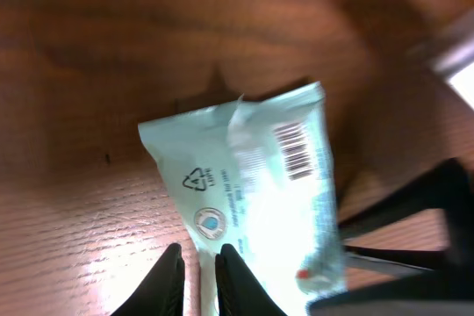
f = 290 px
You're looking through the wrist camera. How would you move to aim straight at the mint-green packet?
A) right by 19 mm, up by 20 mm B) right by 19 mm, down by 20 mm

A)

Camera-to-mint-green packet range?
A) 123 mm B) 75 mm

A)

